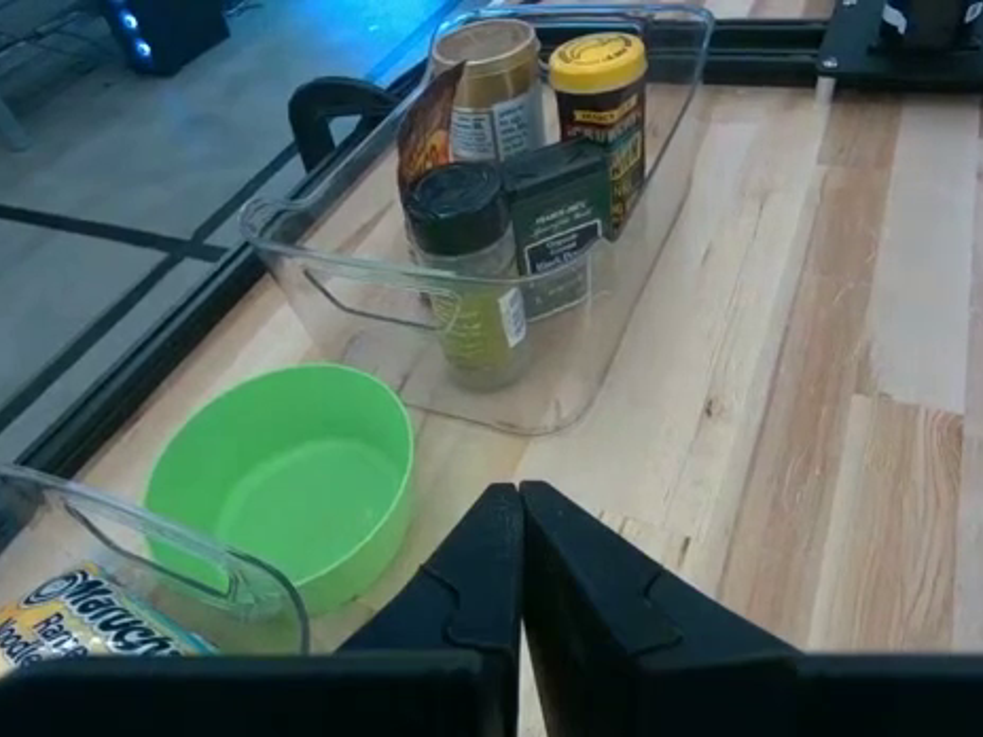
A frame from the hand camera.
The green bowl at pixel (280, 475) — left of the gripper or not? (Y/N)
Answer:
Y
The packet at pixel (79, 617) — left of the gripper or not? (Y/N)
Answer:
Y
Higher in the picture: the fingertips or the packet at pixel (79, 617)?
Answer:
In the picture, the fingertips appear higher than the packet at pixel (79, 617).
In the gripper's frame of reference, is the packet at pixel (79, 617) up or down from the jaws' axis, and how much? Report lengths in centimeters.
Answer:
In the gripper's own frame, the vertical correction needed to align with the packet at pixel (79, 617) is 8.2 cm down.
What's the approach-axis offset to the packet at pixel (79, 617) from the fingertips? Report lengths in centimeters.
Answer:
About 7.6 cm along the axis.
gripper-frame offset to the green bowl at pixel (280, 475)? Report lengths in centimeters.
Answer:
It's 10.1 cm left, 10.3 cm down and 21.1 cm forward in the gripper's frame.
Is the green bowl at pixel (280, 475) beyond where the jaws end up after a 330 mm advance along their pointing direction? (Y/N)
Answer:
N
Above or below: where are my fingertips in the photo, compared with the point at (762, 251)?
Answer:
In the photo, the fingertips are below the point at (762, 251).
